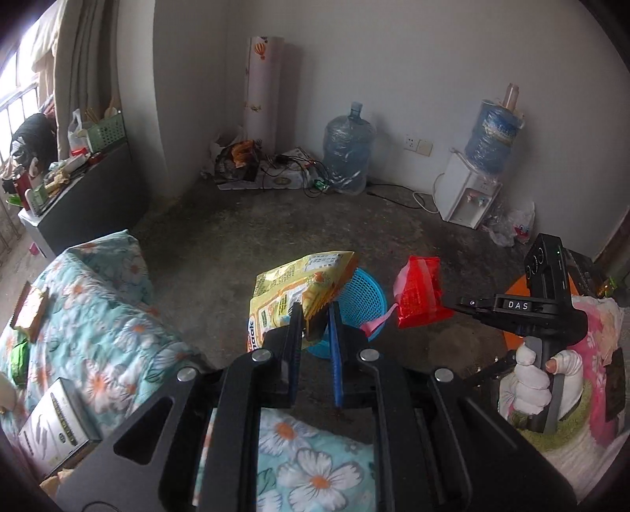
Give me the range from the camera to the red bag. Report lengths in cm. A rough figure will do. Roughly 25 cm.
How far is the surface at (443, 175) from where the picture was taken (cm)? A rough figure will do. It's about 131 cm away.
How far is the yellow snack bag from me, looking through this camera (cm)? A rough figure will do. About 14 cm.
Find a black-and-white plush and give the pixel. I can't answer that: there isn't a black-and-white plush in the photo.
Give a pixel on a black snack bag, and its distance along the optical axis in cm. This image doesn't seem to have a black snack bag in it.
